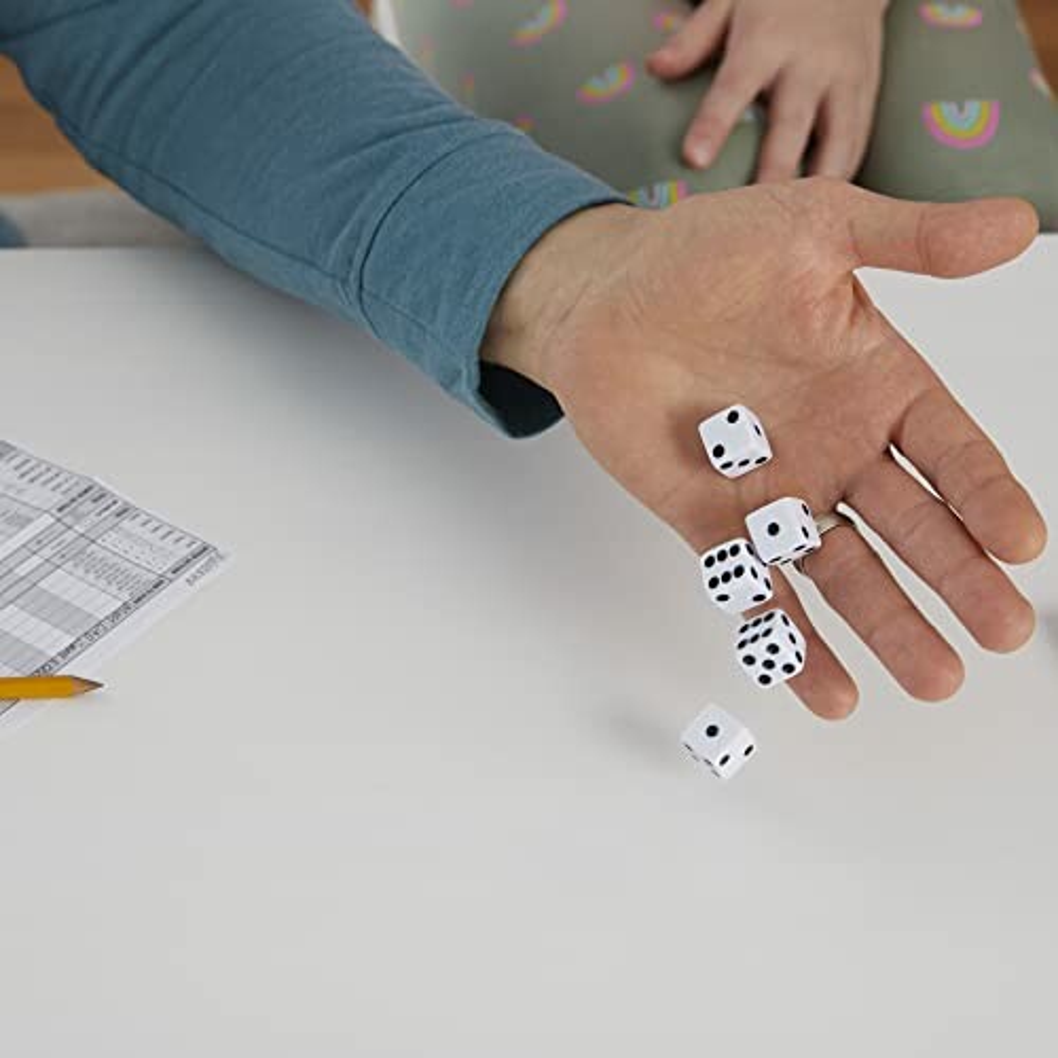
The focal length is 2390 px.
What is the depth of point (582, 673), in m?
0.660
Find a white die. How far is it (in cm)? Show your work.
Position in the image: (771, 648)
Endpoints: (764, 614), (775, 684)
Apparent size = sqrt((775 - 764)^2 + (684 - 614)^2) = 71 px
Physical size: about 1.9 cm
Depth = focal length * physical size / apparent size = 2390 * 1.9 / 71 = 64.0 cm
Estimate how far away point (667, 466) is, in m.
0.702
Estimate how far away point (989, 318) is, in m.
0.780
